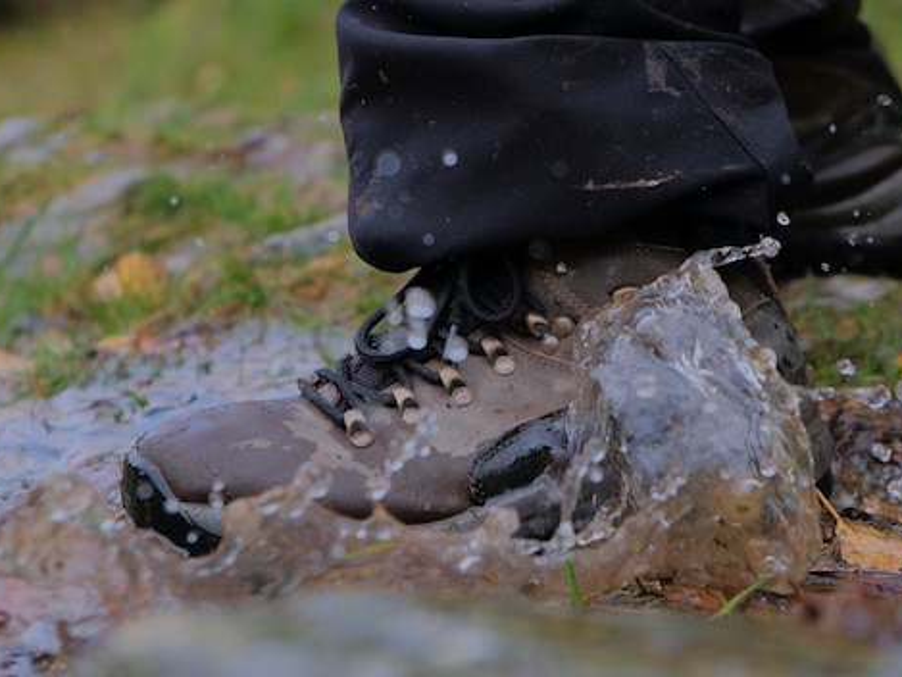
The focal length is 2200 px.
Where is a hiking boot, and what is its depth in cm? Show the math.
Position in the image: (427, 397)
Opposite edges: (127, 506), (768, 275)
Size in pixels = sqrt((768 - 127)^2 + (506 - 275)^2) = 681 px
Real size: about 28.4 cm
Depth = focal length * real size / size in pixels = 2200 * 28.4 / 681 = 91.7 cm
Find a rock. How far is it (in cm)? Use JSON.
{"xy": [56, 225], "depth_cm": 176.3}
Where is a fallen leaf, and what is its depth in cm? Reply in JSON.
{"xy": [885, 547], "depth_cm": 91.1}
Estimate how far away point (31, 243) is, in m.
1.744
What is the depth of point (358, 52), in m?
0.954
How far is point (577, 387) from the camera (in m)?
0.899
